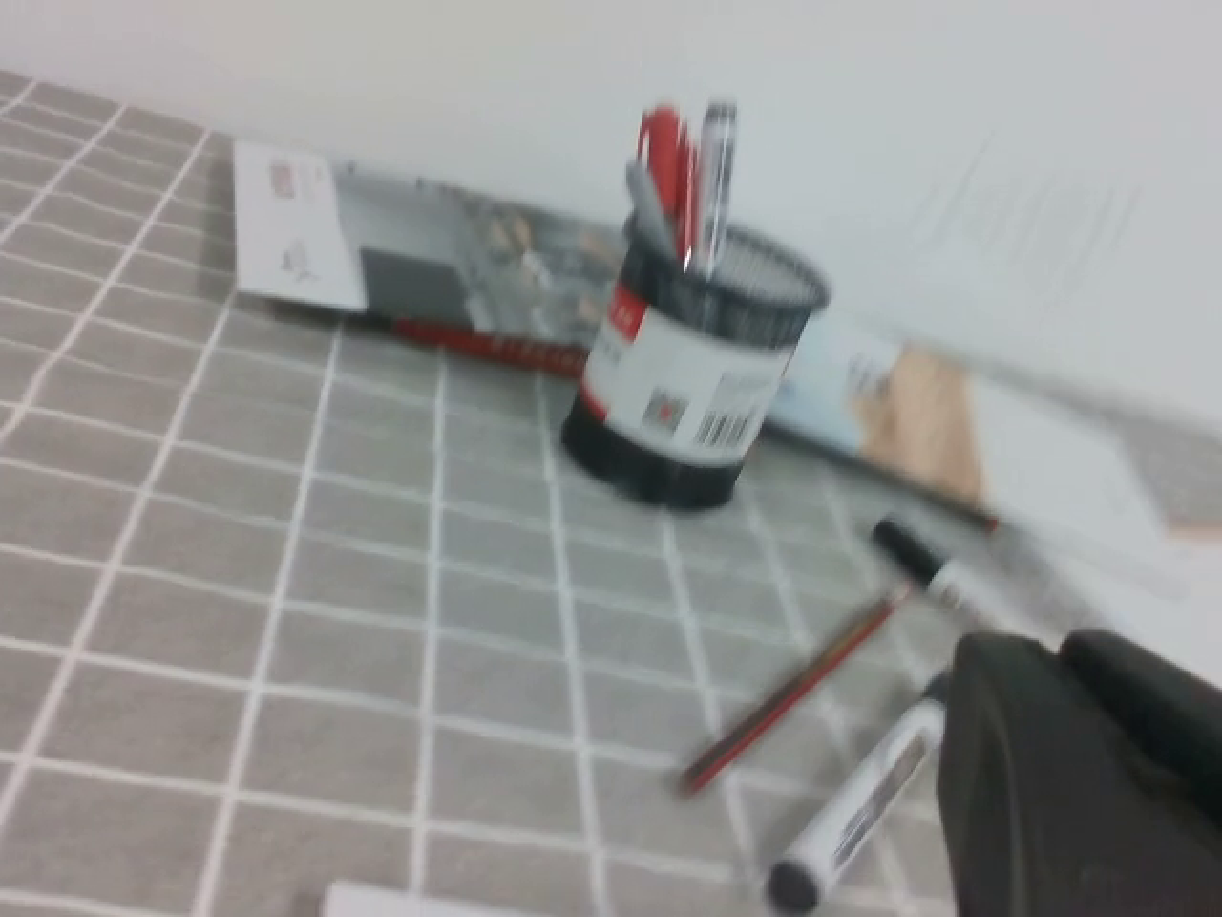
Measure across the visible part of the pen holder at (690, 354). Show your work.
Physical span ≈ 13.3 cm
Edges: (650, 502), (739, 227)
Apparent span = √((739 − 650)² + (502 − 227)²) = 289 px
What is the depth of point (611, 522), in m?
0.467
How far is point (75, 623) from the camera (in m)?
0.324
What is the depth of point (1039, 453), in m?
0.641
